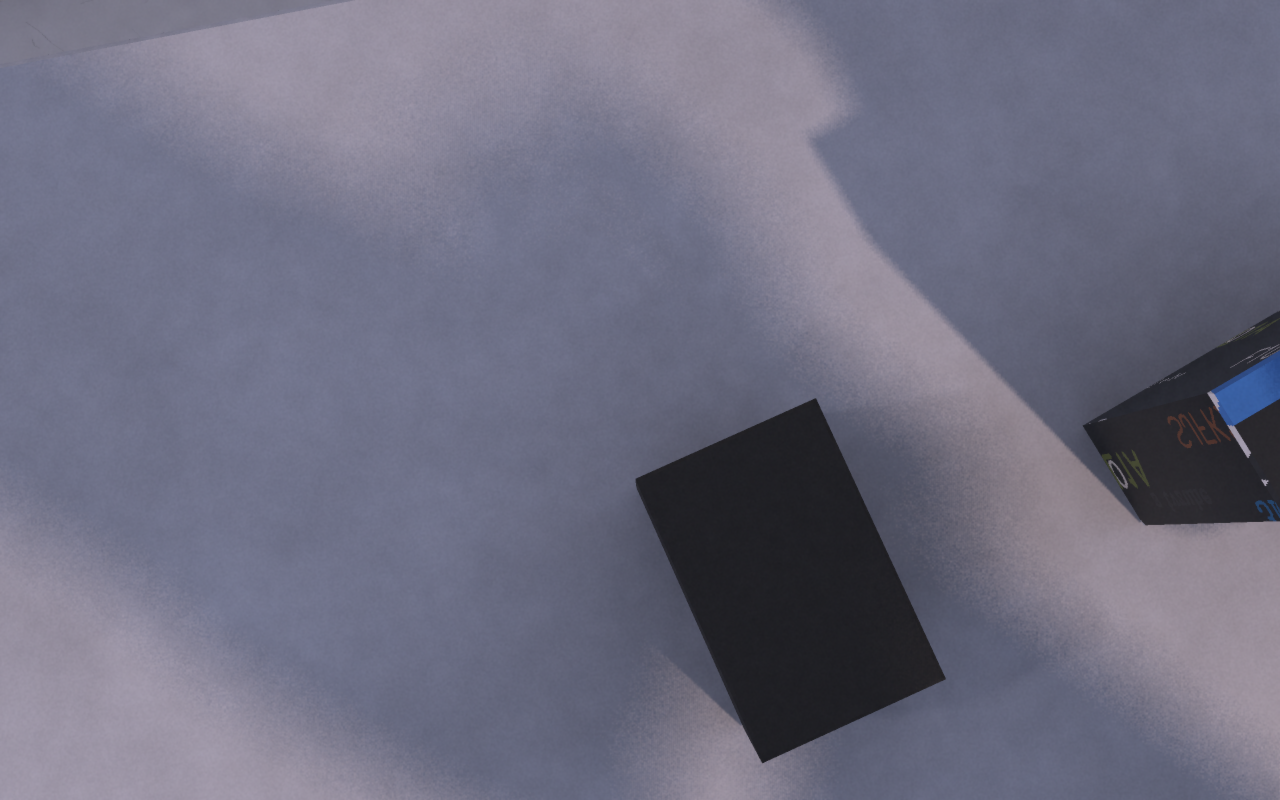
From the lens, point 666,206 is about 33.7cm away.
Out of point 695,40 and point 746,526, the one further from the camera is point 695,40.
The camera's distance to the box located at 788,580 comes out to 27.6cm.
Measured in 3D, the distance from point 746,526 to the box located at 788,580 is 1.4cm.
